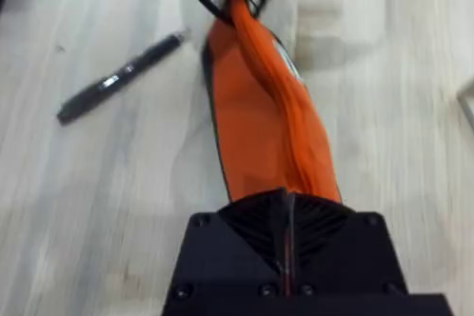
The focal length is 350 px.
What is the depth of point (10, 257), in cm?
28.1
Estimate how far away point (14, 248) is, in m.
0.283
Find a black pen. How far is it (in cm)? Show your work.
Pixel: (103, 88)
Edge pixels: (58, 119), (188, 32)
Size in the image = √((188 - 58)² + (119 - 32)²) = 156 px
Actual size ≈ 14.2 cm
Distance = focal length · actual size / size in the image = 350 · 14.2 / 156 = 31.9 cm
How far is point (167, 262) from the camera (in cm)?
28.7
